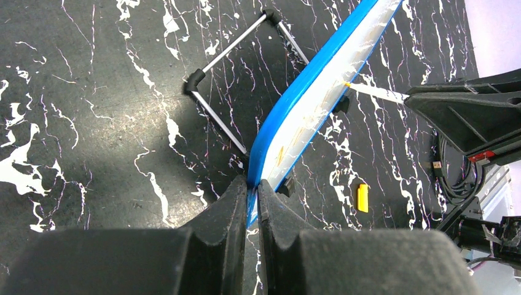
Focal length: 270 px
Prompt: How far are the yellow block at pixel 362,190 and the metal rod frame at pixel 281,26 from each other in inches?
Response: 10.3 inches

